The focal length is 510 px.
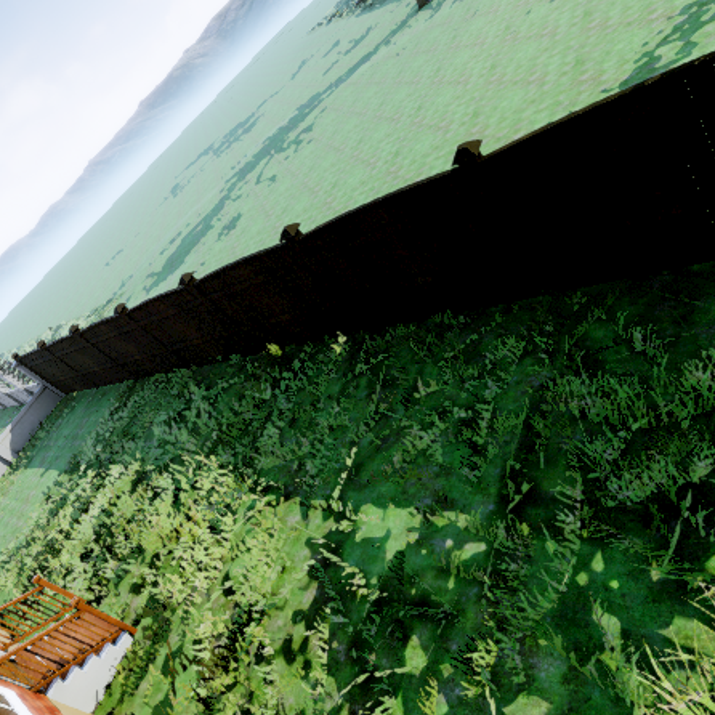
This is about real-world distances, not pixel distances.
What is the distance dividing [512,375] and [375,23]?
114ft

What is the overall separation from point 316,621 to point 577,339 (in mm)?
4620

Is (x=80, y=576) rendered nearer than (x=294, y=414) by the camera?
No

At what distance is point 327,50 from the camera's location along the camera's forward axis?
39.6m

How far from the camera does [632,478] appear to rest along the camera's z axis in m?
5.08

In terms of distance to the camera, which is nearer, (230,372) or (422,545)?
(422,545)

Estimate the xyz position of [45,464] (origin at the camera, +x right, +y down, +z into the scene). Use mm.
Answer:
(-10138, 3387, 16407)

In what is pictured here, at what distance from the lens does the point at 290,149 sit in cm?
2334

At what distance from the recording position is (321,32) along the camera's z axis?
50.5m

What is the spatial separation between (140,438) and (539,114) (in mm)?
12044

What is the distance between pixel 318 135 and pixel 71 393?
49.3ft

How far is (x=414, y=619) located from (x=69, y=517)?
33.3 ft

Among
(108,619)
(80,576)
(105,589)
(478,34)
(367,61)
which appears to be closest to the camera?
(108,619)

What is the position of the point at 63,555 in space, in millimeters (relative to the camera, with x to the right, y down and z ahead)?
(-6597, 4348, 11580)

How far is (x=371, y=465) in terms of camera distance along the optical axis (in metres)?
7.44

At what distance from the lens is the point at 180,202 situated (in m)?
36.6

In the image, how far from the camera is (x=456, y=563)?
19.1ft

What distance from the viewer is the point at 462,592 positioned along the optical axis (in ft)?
18.3

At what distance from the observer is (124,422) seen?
14309 millimetres

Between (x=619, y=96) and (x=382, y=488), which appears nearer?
(x=619, y=96)

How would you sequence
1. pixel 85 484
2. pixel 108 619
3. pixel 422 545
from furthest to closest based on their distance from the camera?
pixel 85 484, pixel 108 619, pixel 422 545

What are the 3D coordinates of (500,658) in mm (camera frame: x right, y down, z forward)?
(1238, 2616, 5031)

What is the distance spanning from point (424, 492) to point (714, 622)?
297 cm
